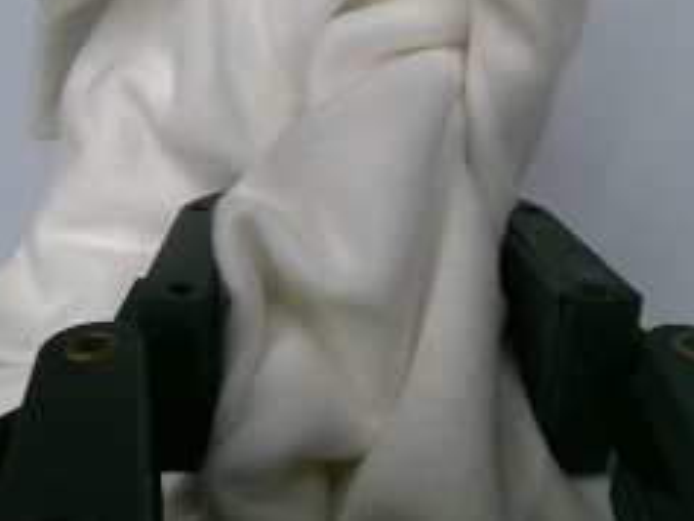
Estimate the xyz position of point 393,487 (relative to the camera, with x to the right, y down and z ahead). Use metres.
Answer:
(0.005, 0.024, 0.070)

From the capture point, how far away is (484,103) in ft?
0.268

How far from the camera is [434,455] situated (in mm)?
70

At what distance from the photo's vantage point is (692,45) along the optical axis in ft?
0.558

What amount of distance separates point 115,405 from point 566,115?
0.491 ft

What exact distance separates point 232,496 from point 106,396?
0.020 meters

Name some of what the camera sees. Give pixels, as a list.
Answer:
- cloth (382, 74)

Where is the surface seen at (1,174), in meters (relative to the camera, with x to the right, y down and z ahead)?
(-0.129, -0.032, 0.229)

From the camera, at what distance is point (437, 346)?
0.074 metres

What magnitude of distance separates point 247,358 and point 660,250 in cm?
11.8

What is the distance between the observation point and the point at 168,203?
0.339ft

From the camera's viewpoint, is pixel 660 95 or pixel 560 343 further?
pixel 660 95

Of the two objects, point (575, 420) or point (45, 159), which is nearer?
point (575, 420)

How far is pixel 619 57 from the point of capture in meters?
0.175

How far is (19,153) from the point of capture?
230mm

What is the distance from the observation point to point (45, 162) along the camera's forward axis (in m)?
0.224

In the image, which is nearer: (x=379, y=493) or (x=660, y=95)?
(x=379, y=493)

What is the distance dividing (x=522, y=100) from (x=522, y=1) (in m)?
0.012
